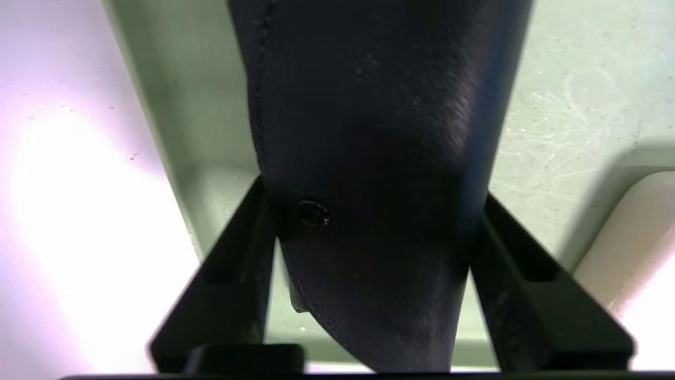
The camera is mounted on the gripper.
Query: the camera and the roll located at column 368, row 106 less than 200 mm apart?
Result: Yes
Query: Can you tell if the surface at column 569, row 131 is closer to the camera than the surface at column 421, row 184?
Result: No
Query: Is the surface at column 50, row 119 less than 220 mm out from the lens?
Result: Yes
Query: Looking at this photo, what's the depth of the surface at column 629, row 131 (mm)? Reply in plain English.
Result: Somewhere near 113 mm.
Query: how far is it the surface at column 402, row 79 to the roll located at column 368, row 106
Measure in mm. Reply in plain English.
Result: It comes to 10 mm.
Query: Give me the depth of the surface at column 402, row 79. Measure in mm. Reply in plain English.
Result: I'd estimate 77 mm.
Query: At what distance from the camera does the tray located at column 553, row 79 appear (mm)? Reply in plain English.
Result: Looks like 105 mm.
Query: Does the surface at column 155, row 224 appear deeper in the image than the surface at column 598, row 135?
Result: Yes
